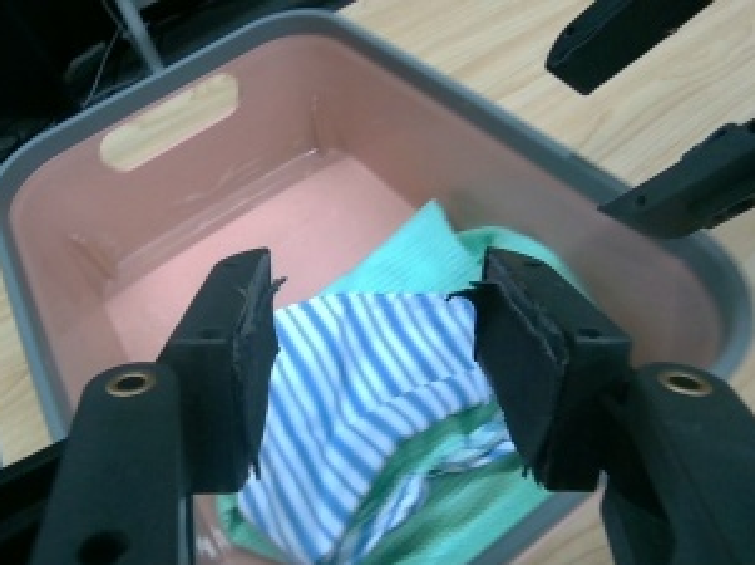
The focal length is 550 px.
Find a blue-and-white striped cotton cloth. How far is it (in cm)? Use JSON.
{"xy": [377, 372], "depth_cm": 22.5}
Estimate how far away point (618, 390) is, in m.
0.077
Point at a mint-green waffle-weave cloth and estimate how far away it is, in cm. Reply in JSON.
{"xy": [480, 500], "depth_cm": 20.5}
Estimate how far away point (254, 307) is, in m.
0.092
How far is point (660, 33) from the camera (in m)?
0.161
